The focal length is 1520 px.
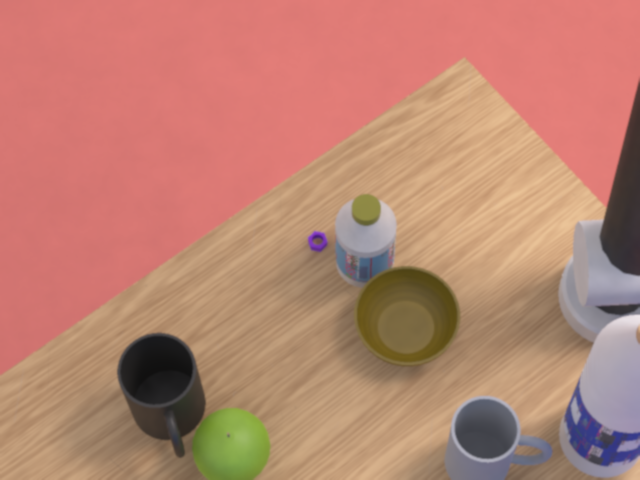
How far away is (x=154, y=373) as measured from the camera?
5.292ft

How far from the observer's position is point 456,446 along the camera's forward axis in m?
1.467

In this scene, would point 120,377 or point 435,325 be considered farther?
point 435,325

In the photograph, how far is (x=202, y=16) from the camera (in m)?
2.688

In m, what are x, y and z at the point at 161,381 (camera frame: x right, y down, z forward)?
(-0.168, 0.150, 1.611)

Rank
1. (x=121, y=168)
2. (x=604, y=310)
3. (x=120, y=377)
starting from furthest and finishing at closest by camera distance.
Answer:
(x=121, y=168) > (x=604, y=310) > (x=120, y=377)

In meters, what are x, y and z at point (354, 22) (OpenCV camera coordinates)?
(0.061, -0.384, 2.678)

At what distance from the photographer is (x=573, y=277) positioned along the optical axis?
1618 mm

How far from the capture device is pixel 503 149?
67.81 inches

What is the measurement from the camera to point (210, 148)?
257.9cm

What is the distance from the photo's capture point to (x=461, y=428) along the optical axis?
155.4cm

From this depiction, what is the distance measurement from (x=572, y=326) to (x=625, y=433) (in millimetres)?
220

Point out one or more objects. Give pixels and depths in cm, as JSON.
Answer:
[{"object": "bottle", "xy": [364, 239], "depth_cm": 156.1}]

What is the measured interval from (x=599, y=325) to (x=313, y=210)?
0.340 meters

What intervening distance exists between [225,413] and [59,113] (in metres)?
1.203

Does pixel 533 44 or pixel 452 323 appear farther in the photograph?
pixel 533 44

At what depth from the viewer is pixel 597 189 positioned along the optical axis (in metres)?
2.534

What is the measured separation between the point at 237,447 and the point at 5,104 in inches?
50.45
